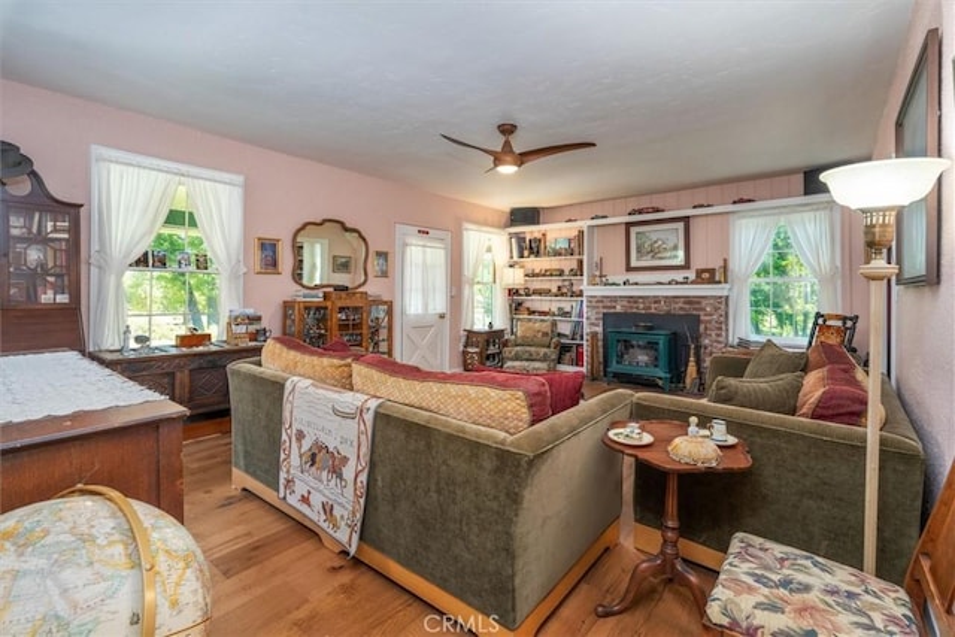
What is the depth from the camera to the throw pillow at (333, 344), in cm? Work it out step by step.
Opposite edges: (319, 347), (350, 347)
Actual span across the view ≈ 19.2 cm
Span in the image = 350 - 319 = 31 px
Focal length ≈ 440 px
Distance = focal length * actual span / span in the image = 440 * 19.2 / 31 = 272.5 cm
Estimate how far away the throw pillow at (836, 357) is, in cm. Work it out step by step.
Opposite edges: (805, 370), (859, 366)
Actual span across the view ≈ 31.1 cm
Span in the image = sqrt((859 - 805)^2 + (370 - 366)^2) = 54 px
Distance = focal length * actual span / span in the image = 440 * 31.1 / 54 = 253.4 cm
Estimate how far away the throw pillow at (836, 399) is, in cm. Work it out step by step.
Opposite edges: (798, 396), (868, 395)
Actual span across the view ≈ 28.1 cm
Span in the image = sqrt((868 - 798)^2 + (396 - 395)^2) = 70 px
Distance = focal length * actual span / span in the image = 440 * 28.1 / 70 = 176.6 cm
